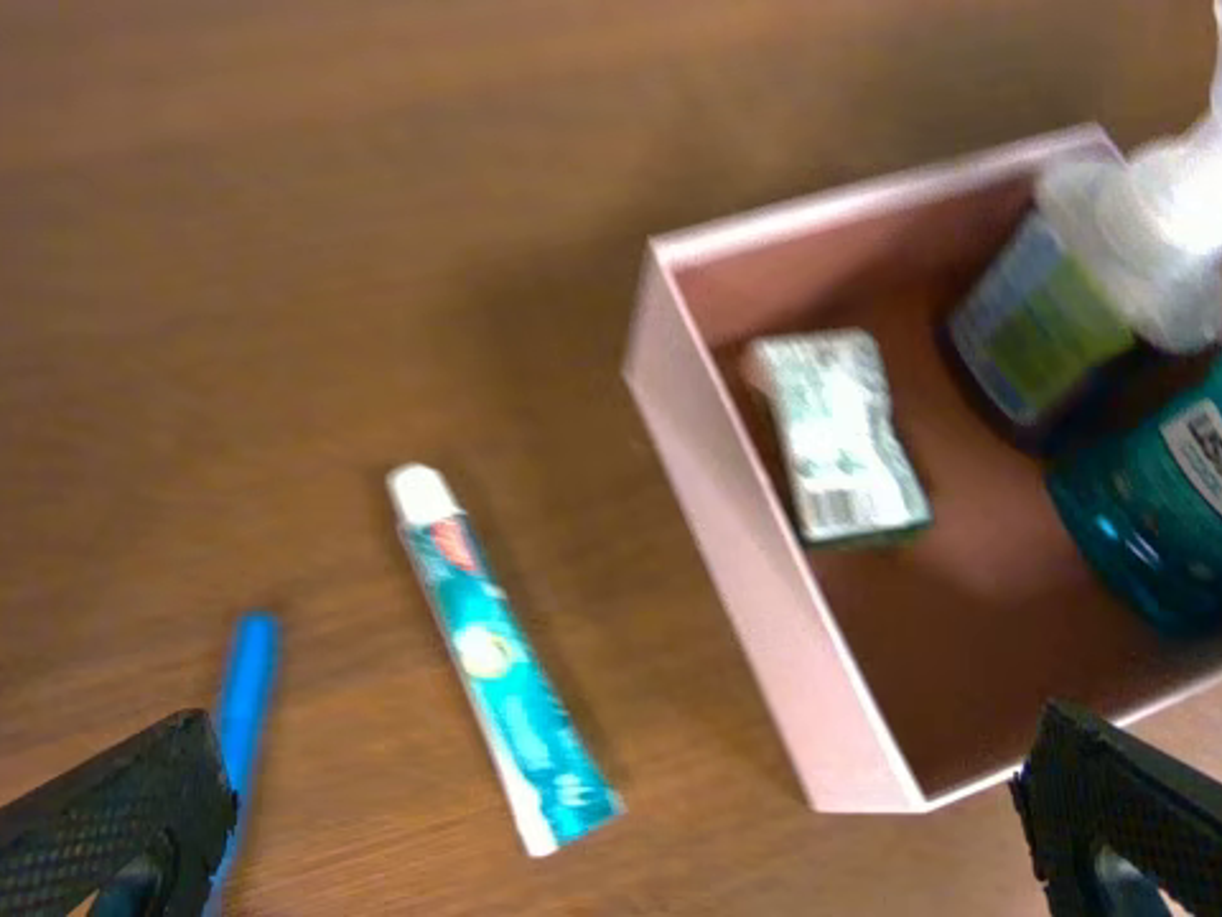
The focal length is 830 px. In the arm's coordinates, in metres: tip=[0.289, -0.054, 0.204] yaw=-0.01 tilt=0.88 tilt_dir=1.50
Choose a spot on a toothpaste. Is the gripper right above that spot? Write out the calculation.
Toothpaste: at (563, 801)
Going straight down, the gripper lands at: (578, 801)
Error right in the picture ~ -0.005 m
Error up in the picture ~ 0.000 m
Picture right, in the arm's axes = (cos(yaw), sin(yaw)) = (cos(-0.01), sin(-0.01)) = (1.000, -0.010)
Picture up, in the arm's axes = (-sin(yaw), cos(yaw)) = (0.010, 1.000)
Move = error right * picture right + error up * picture up = -0.005 * (1.000, -0.010) + 0.000 * (0.010, 1.000) = (-0.005, 0.000) m
New position = tip + move = (0.289, -0.054) + (-0.005, 0.000) = (0.284, -0.054) m
Length of the move = sqrt((-0.005)**2 + 0.000**2) = 0.005 m
Lined up (within 0.02 m)? 0.005 < 0.02, so yes
